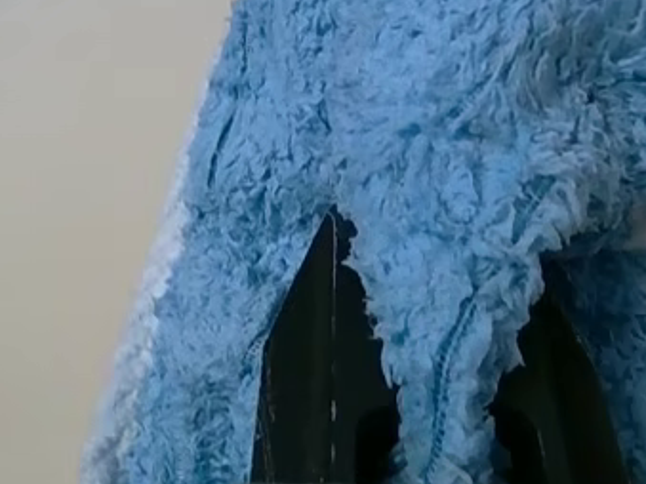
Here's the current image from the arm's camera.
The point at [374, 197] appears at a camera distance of 8.9 centimetres.
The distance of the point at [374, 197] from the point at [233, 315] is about 3.3 centimetres.
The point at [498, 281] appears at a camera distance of 8.1 centimetres.
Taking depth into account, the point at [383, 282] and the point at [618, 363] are 4.1 centimetres apart.
